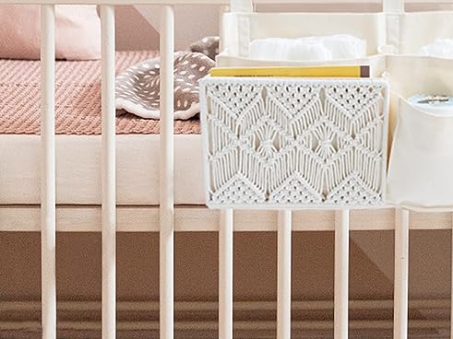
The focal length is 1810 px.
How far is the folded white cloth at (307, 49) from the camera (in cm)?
247.0
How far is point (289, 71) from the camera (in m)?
2.415
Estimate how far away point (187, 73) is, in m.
2.746
